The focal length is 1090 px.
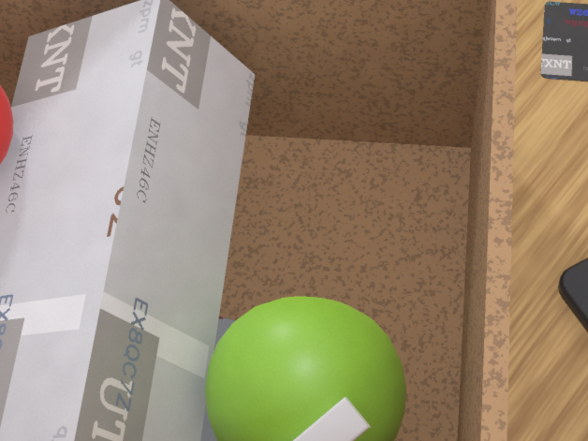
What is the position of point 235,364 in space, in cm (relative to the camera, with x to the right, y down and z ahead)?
(-2.2, 5.4, 40.3)

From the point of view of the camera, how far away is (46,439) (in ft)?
1.230

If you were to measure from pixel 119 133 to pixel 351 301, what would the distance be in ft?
0.513

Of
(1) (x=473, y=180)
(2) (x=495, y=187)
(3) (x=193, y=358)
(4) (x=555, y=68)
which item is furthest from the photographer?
(4) (x=555, y=68)

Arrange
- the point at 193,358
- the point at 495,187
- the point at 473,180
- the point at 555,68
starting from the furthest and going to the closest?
the point at 555,68 → the point at 473,180 → the point at 193,358 → the point at 495,187

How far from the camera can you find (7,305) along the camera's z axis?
41.6 centimetres

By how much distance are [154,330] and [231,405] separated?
41mm

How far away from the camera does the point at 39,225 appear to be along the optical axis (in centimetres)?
42.5

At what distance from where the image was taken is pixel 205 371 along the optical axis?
432mm

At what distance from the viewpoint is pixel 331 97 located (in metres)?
0.538

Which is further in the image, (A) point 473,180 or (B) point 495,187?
(A) point 473,180

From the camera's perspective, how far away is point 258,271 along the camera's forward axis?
533mm

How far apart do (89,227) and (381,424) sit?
131mm

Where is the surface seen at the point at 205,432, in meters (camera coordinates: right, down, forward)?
(-0.038, 0.091, 0.465)

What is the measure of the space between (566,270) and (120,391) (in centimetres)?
23.3

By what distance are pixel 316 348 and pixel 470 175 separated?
179mm

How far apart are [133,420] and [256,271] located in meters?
0.153

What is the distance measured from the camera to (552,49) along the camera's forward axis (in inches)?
23.31

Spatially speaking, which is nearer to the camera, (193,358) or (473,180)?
(193,358)

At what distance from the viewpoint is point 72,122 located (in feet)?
1.442

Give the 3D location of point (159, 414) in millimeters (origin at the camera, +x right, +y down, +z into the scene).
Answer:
(-50, 72, 405)

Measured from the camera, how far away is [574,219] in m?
0.538
